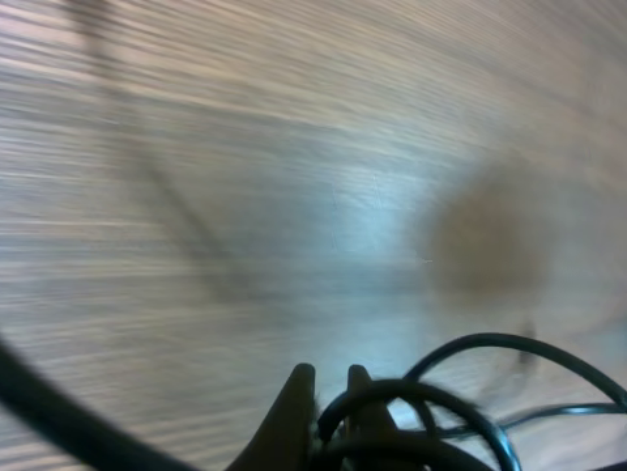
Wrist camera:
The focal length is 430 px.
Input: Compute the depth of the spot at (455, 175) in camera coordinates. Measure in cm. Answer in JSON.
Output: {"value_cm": 24.3}
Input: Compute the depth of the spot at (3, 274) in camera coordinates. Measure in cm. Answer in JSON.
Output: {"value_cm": 13.7}
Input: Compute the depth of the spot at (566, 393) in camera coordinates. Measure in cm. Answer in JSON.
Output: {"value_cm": 34.3}
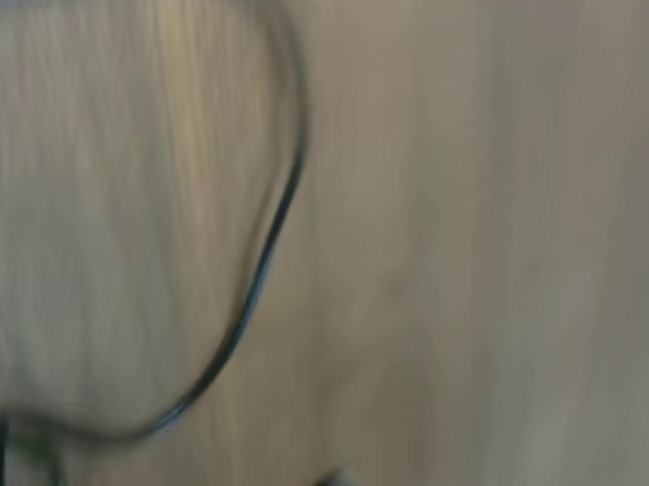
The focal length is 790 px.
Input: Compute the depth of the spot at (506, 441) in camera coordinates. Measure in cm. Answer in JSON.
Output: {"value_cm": 42.9}
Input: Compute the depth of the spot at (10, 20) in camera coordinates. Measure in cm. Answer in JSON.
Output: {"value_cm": 18.4}
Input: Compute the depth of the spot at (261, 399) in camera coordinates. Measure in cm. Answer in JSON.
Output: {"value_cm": 28.7}
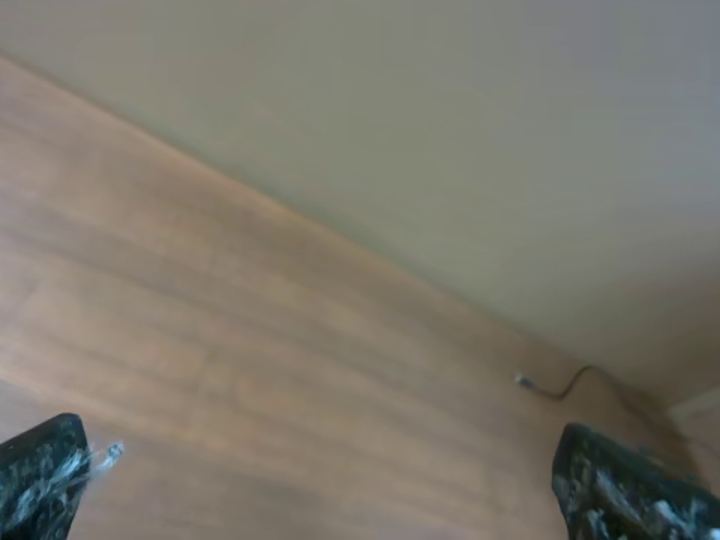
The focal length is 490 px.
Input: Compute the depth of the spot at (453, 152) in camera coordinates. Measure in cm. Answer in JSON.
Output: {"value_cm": 64.0}
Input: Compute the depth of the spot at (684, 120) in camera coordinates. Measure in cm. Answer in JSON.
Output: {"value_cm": 61.1}
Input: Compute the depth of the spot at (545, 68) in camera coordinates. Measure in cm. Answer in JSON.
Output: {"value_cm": 56.8}
